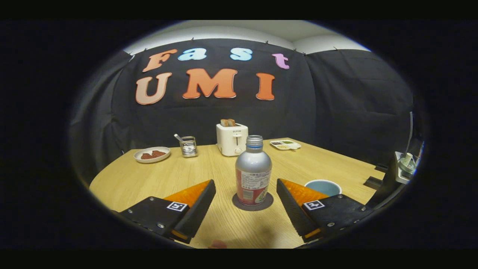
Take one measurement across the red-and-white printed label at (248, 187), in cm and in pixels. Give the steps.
Real size ≈ 5.6 cm
Edge pixels: (236, 187), (267, 187)
Size in the image = 267 - 236 = 31 px
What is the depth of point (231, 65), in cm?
59.5
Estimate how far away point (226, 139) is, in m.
0.489
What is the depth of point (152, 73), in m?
0.477
